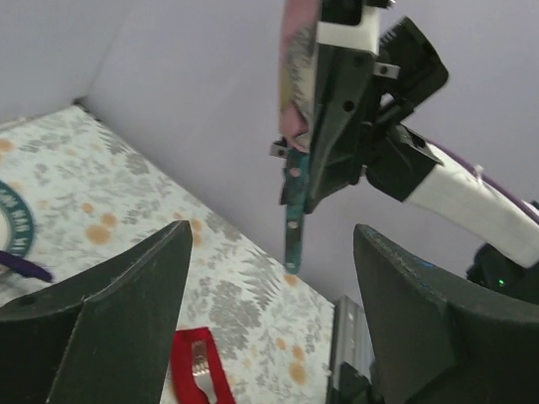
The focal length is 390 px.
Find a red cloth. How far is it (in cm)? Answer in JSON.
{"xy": [193, 400], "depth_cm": 50.2}
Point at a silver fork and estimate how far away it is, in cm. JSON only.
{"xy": [201, 372], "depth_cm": 54.2}
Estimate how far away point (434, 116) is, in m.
0.667
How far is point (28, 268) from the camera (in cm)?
46.3
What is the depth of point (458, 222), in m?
0.426
